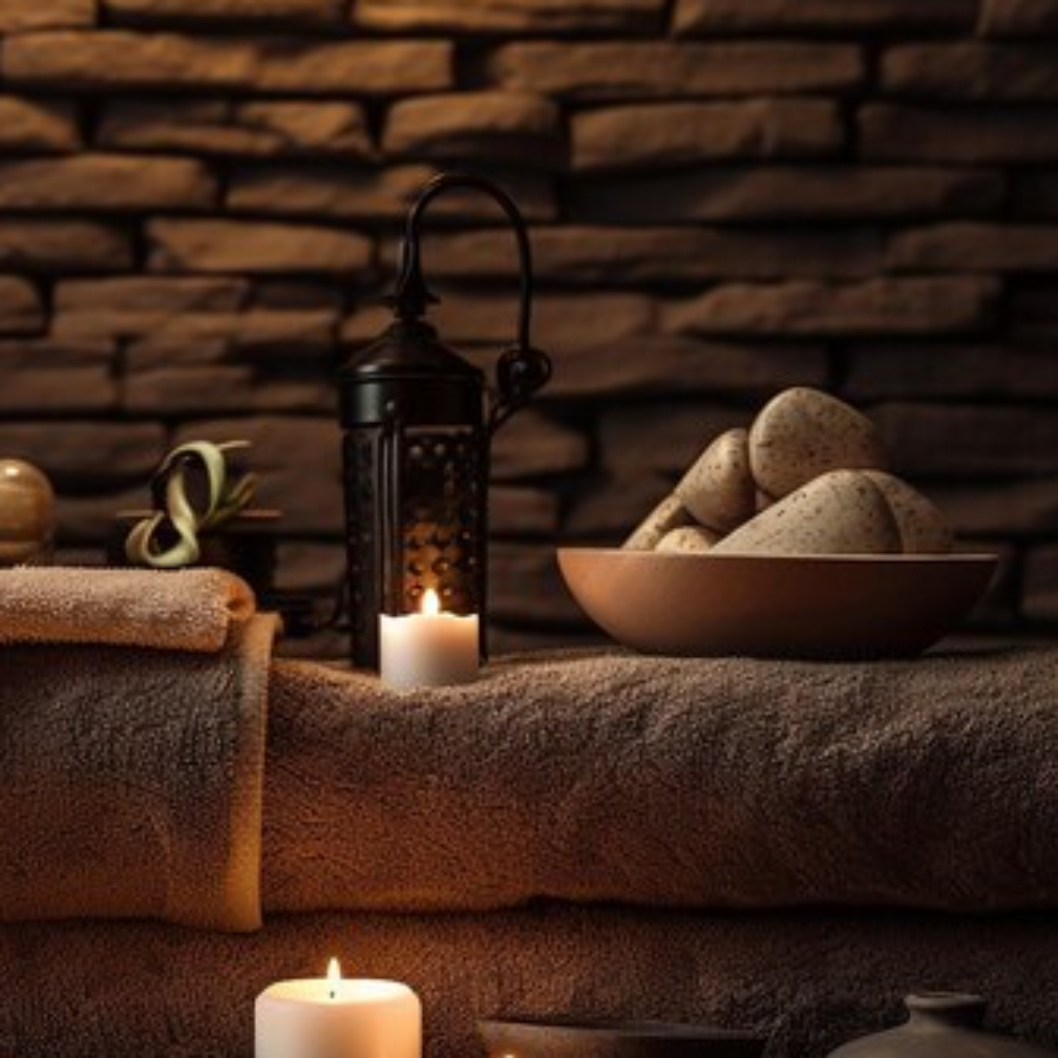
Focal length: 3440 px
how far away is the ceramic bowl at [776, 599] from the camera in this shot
63.0 inches
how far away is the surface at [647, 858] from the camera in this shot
60.8 inches
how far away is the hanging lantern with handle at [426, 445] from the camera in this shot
66.3 inches
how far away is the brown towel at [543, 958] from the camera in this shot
61.3 inches
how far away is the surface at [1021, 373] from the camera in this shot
86.1 inches
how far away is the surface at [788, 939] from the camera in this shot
61.3 inches
